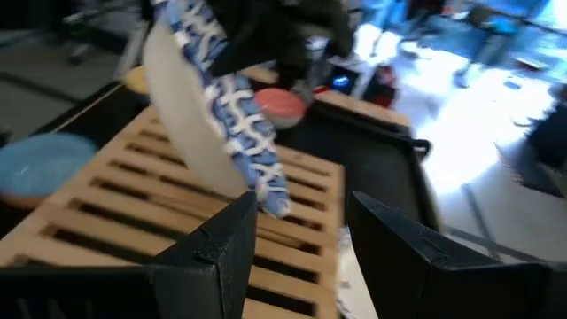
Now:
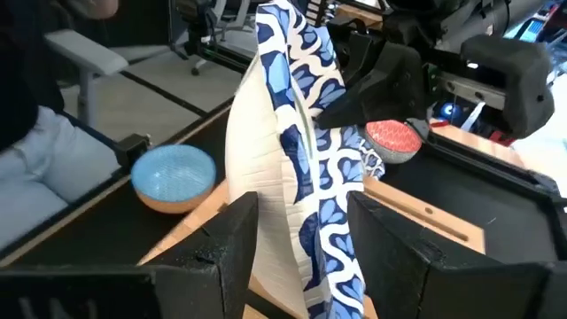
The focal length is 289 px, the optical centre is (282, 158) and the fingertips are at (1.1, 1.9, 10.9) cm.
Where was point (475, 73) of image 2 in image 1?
[309, 19]
